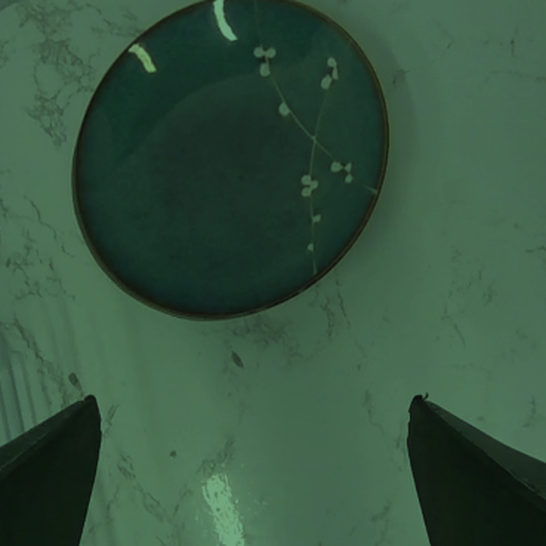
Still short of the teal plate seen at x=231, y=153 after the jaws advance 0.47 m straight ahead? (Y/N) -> N
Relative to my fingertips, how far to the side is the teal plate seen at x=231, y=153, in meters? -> left 0.015
